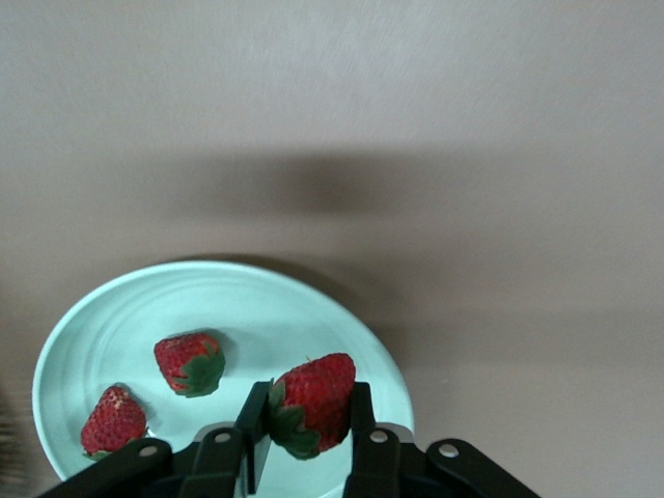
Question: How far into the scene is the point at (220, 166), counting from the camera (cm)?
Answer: 19.1 cm

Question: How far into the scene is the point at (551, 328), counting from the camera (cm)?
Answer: 21.6 cm

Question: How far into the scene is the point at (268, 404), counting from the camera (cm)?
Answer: 14.5 cm

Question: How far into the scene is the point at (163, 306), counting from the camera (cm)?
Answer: 20.9 cm

